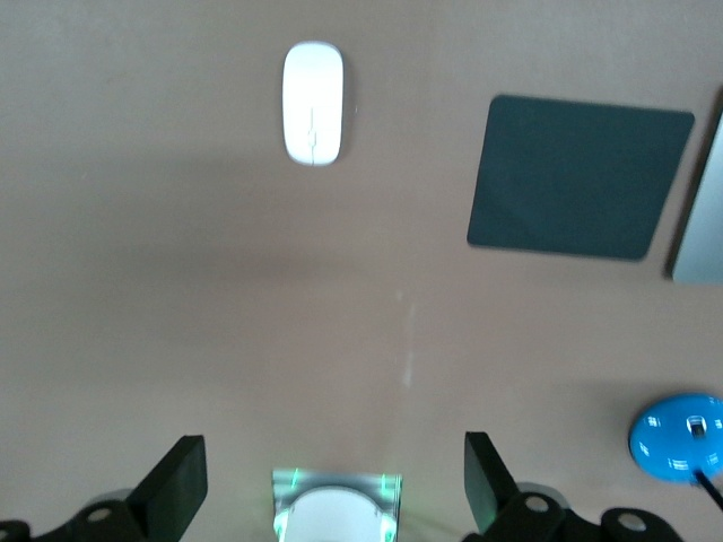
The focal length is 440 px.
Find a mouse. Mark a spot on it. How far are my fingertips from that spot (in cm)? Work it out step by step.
Where the fingertips would meet: at (337, 441), depth ≈ 16.4 cm
Mouse: at (313, 101), depth ≈ 42.4 cm
Forward = object depth − fingertip depth = 42.4 − 16.4 = 26.0 cm
Right of the fingertips ≈ -4.0 cm
Down from the fingertips ≈ -23.2 cm
Straight-line distance = √(forward² + right² + down²) = √(26.0² + (-4.0)² + (-23.2)²) = 35.1 cm
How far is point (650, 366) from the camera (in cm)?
54.9
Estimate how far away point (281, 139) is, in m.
0.456
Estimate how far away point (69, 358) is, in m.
0.573
